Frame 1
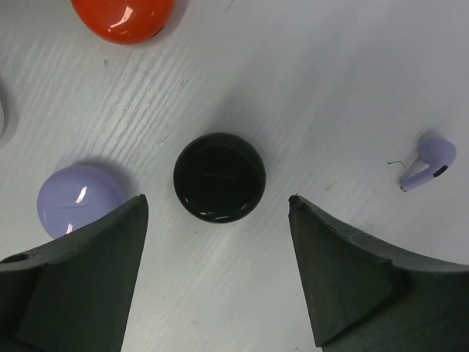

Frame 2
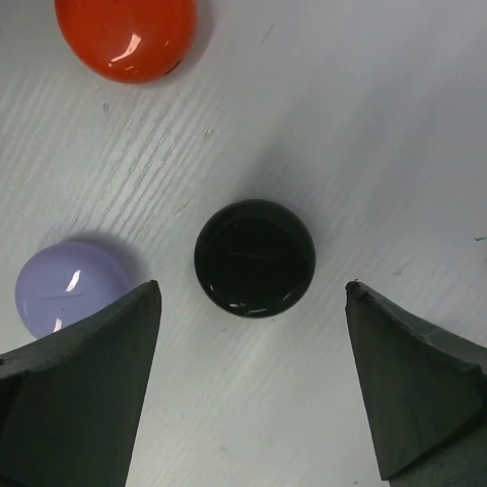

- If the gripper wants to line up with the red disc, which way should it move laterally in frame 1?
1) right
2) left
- 2
